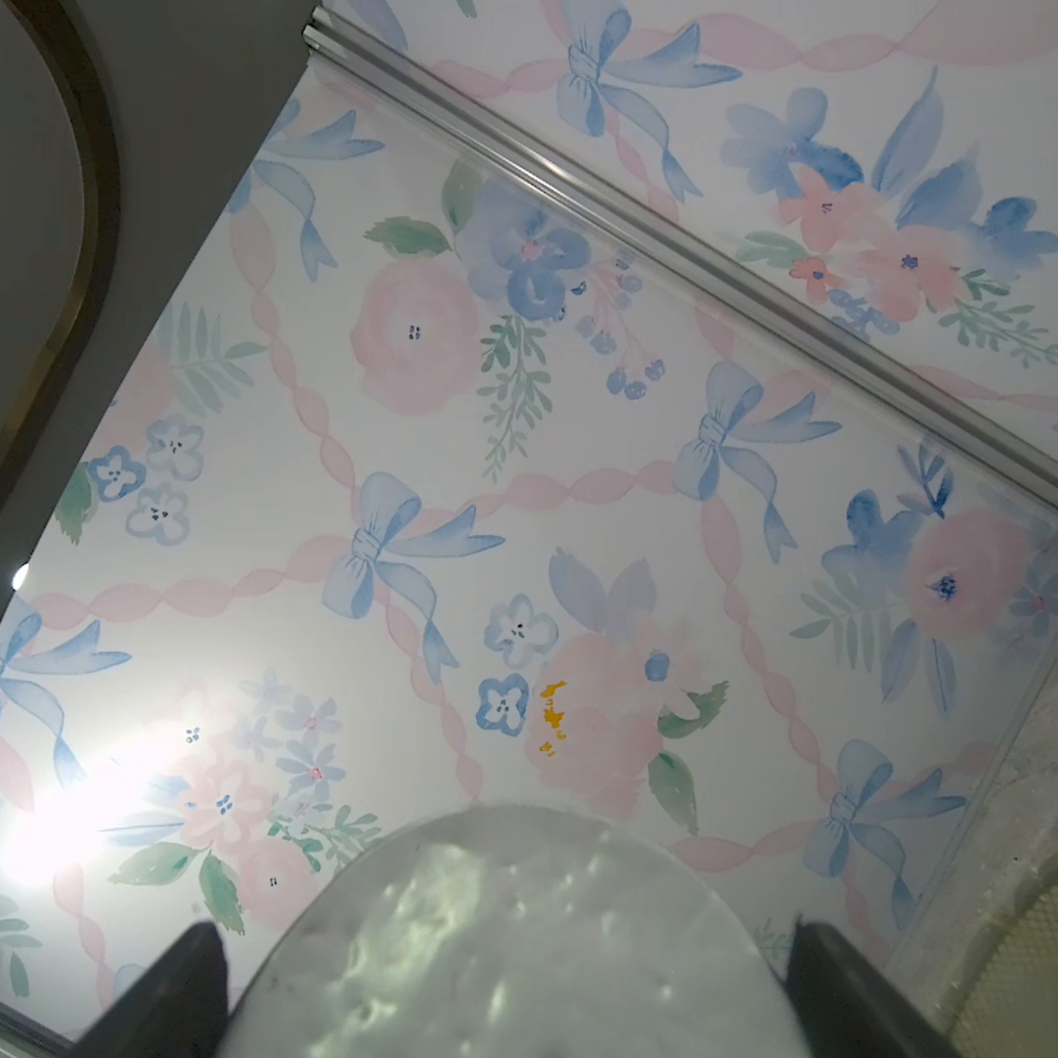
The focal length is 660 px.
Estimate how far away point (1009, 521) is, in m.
0.726
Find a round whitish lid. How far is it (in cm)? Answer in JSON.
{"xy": [518, 999], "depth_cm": 7.9}
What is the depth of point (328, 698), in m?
0.660
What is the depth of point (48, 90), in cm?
146.2
